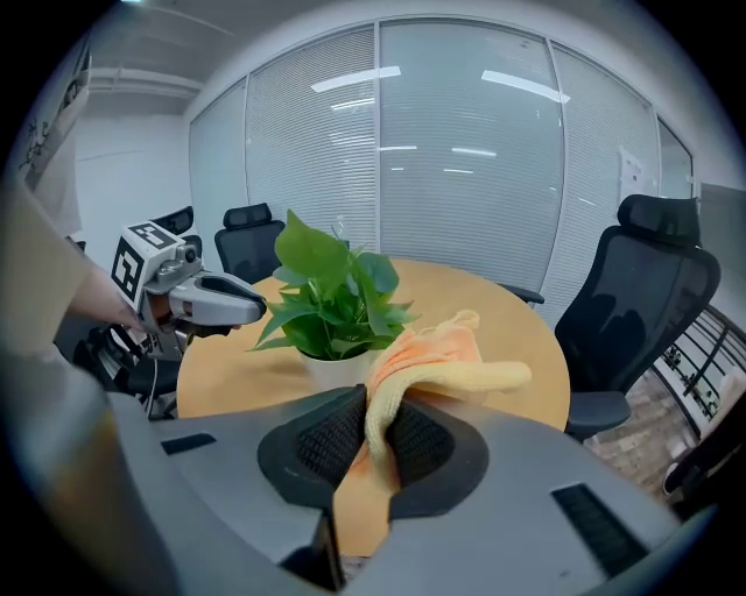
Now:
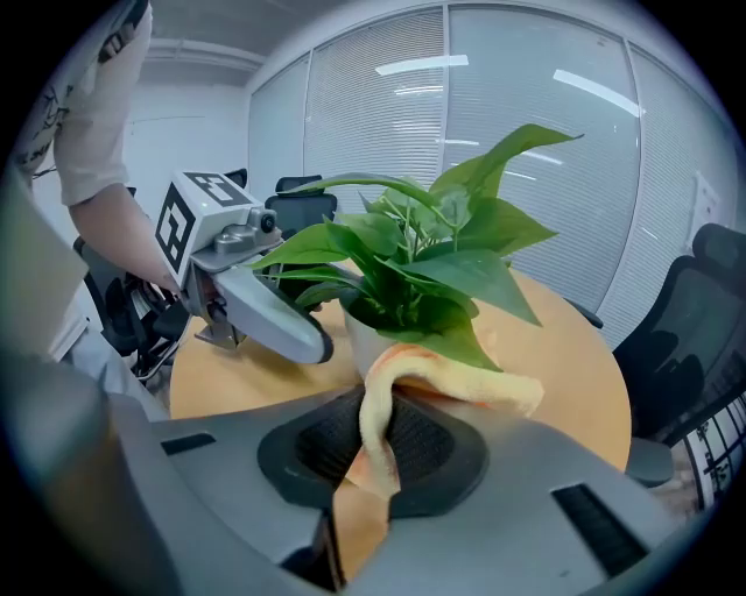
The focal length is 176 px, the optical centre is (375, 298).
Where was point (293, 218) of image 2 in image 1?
[243, 248]
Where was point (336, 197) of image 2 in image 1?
[283, 222]
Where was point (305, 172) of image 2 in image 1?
[250, 198]
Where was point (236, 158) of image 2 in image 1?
[179, 192]
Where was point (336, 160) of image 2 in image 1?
[278, 180]
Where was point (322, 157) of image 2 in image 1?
[265, 179]
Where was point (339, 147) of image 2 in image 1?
[280, 167]
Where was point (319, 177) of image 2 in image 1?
[264, 204]
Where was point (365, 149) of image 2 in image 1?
[306, 167]
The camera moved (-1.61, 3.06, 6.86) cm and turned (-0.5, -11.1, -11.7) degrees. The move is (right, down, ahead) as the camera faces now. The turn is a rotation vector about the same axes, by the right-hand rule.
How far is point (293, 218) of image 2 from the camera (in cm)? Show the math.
Match in image 1: (243, 248)
Lens distortion: too large to triangulate
Depth ≈ 114.1 cm
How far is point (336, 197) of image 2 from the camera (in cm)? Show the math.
Match in image 1: (283, 222)
Lens distortion: too large to triangulate
Depth ≈ 117.4 cm
